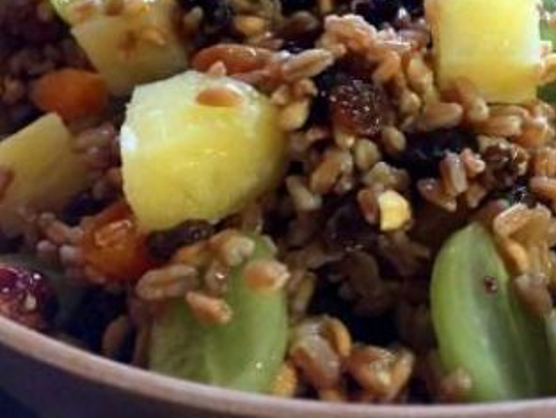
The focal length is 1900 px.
- the spot at (55, 105) camera distance: 27.5 cm
- measured distance the halved green grape at (485, 321) to the spot at (50, 317): 5.6 cm
- 3D distance between the spot at (293, 160) and the spot at (77, 109): 4.6 cm
- the halved green grape at (485, 321) camera range: 22.9 cm
